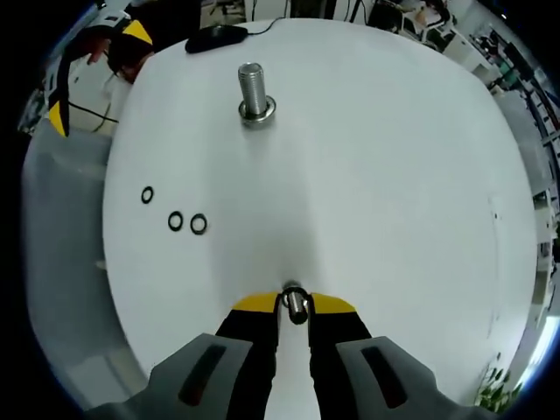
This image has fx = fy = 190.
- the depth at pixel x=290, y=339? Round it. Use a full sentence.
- The distance from the camera to pixel x=290, y=339 comes out to 14 centimetres.
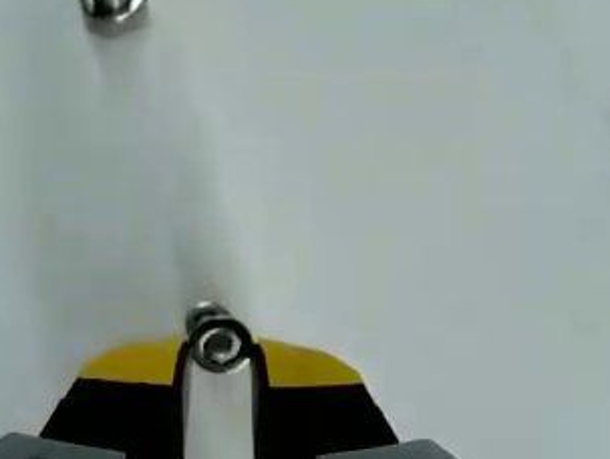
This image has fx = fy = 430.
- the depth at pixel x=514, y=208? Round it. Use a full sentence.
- The distance from the camera to pixel x=514, y=208 comes out to 24 centimetres.
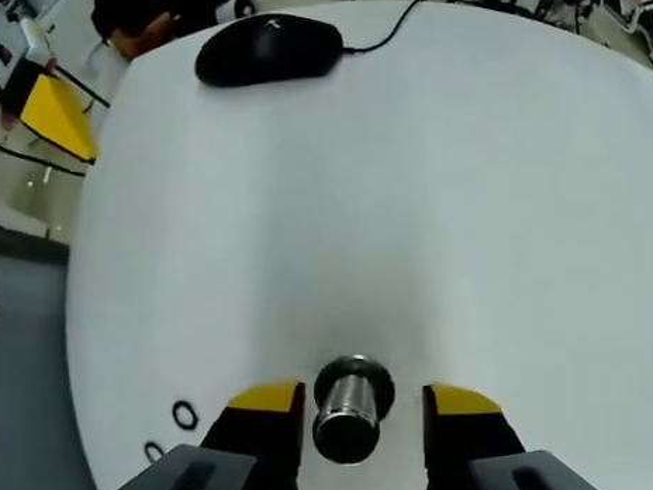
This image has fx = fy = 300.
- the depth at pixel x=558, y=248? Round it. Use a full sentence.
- The distance from the camera to pixel x=558, y=248 comes out to 14 centimetres.
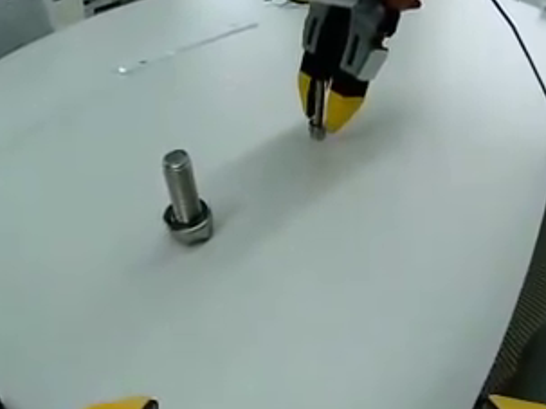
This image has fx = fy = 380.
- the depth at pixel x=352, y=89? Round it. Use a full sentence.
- The distance from the camera to pixel x=352, y=89 comes out to 32 centimetres.
